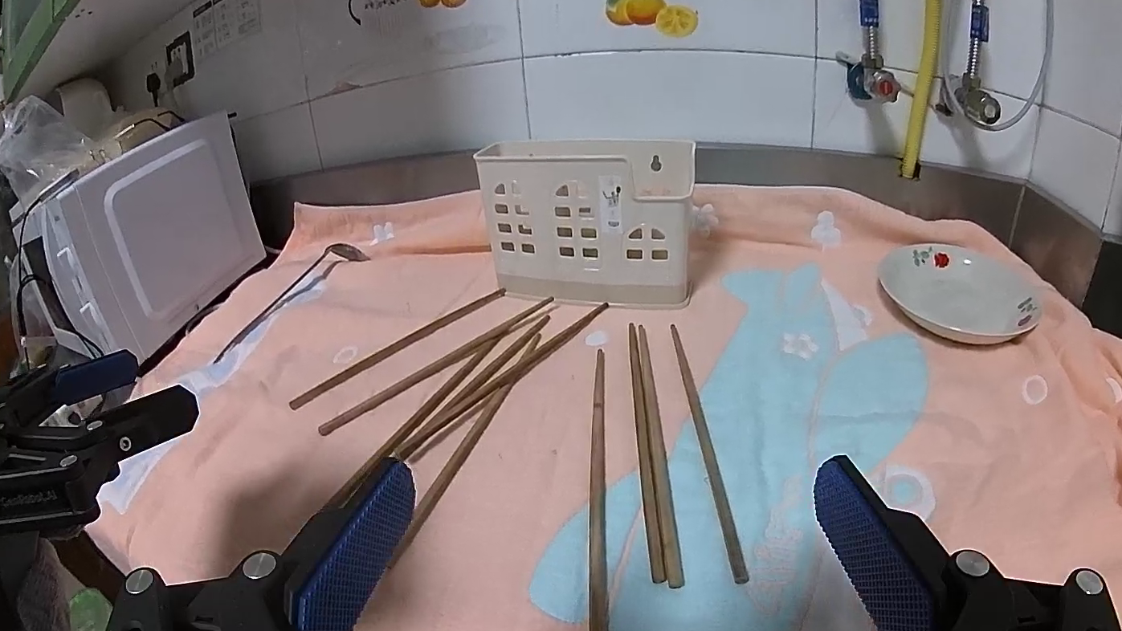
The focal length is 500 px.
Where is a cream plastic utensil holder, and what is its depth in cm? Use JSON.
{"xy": [586, 220], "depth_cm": 42.0}
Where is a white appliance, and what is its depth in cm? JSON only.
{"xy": [193, 242], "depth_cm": 47.2}
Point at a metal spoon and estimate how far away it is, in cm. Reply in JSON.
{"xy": [350, 253], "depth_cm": 54.7}
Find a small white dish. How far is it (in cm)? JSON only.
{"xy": [956, 293], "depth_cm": 42.9}
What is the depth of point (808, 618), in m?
0.201
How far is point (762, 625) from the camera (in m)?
0.202
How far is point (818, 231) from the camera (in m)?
0.526
